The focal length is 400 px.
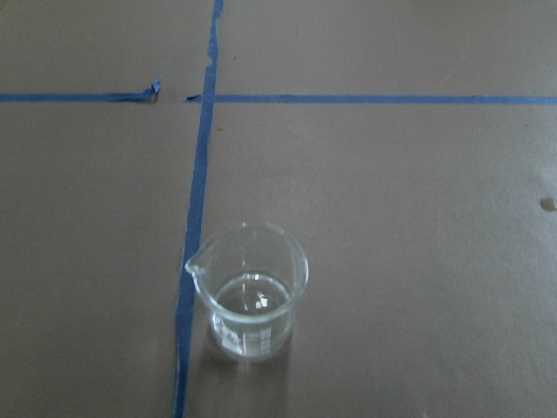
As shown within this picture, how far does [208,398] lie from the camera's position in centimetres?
19.8

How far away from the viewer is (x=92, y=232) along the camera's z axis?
0.828ft

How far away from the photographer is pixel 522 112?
0.34m

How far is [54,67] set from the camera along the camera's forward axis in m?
0.35

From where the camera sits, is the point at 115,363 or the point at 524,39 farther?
the point at 524,39

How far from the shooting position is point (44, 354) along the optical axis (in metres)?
0.21

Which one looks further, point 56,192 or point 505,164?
point 505,164

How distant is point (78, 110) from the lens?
12.59 inches

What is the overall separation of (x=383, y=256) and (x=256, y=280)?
3.19 inches

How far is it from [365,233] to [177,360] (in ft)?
0.45

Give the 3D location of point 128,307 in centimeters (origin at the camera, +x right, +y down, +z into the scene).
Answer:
(-8.4, 5.6, 22.4)

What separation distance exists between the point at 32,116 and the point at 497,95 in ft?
1.27

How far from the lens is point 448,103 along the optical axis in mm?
346

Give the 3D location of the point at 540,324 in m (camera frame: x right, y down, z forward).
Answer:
(0.150, 0.067, 0.230)

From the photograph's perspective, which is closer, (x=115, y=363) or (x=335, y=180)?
(x=115, y=363)

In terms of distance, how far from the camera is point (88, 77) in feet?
1.13

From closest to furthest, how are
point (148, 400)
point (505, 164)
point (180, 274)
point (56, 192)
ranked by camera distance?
1. point (148, 400)
2. point (180, 274)
3. point (56, 192)
4. point (505, 164)

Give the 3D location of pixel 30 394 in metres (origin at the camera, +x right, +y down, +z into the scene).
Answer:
(-0.121, 0.091, 0.195)

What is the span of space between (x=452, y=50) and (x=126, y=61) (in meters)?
0.31

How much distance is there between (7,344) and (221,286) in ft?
0.38

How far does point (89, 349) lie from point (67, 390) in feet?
0.07

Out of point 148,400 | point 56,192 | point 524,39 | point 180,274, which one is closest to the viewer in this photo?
point 148,400

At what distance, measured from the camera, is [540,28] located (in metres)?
0.43
